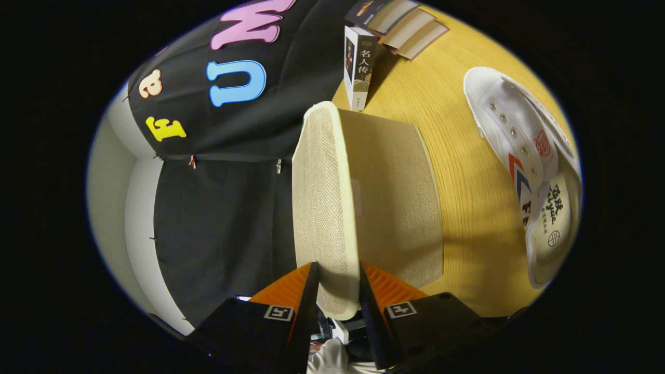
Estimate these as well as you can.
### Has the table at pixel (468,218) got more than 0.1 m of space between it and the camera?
yep

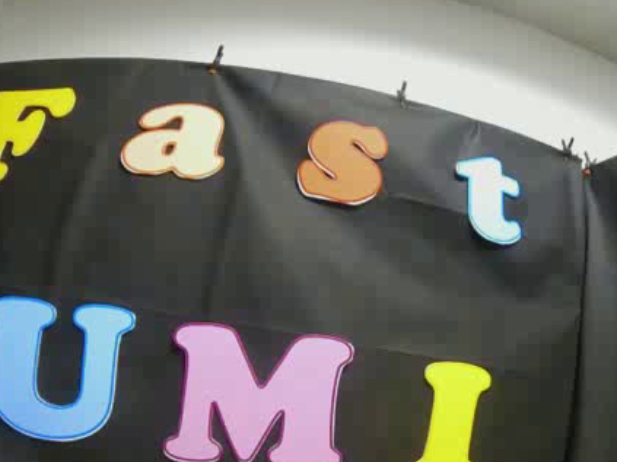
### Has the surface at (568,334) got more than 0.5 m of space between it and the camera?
yep

